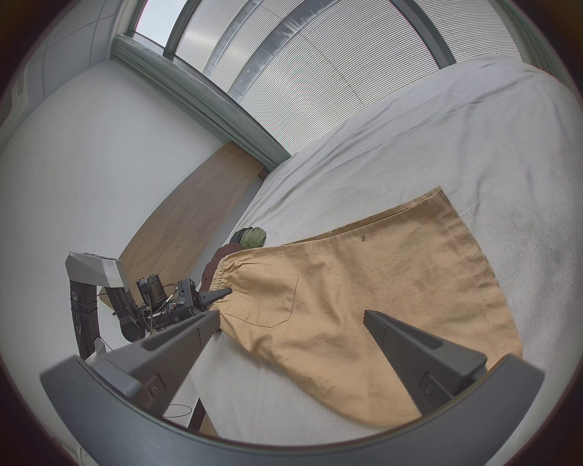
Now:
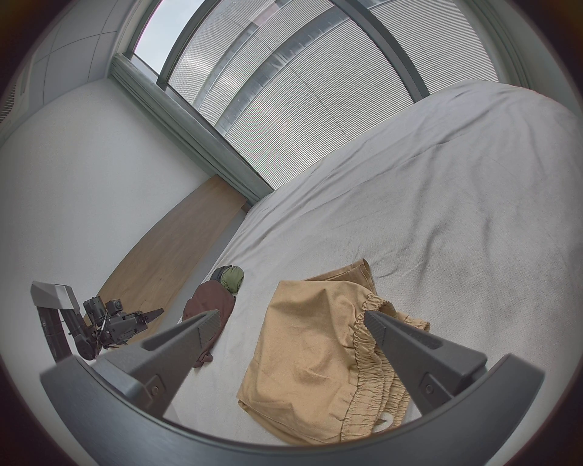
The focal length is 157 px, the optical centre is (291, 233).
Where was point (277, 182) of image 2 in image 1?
[295, 148]
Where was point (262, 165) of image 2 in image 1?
[280, 130]
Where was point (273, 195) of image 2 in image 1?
[293, 158]
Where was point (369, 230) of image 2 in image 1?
[410, 177]
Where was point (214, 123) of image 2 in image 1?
[226, 90]
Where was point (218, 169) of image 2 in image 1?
[233, 136]
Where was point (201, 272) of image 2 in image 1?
[219, 238]
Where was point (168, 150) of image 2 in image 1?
[179, 119]
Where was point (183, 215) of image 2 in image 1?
[199, 182]
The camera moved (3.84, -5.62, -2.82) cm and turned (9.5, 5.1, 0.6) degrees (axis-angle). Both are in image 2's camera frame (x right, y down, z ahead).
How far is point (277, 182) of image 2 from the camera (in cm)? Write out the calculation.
Same point in image 1: (295, 148)
Lens distortion: too large to triangulate
Depth by eye ≈ 136.9 cm
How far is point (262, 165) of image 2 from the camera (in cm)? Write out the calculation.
Same point in image 1: (280, 130)
Lens distortion: too large to triangulate
Depth by eye ≈ 129.5 cm
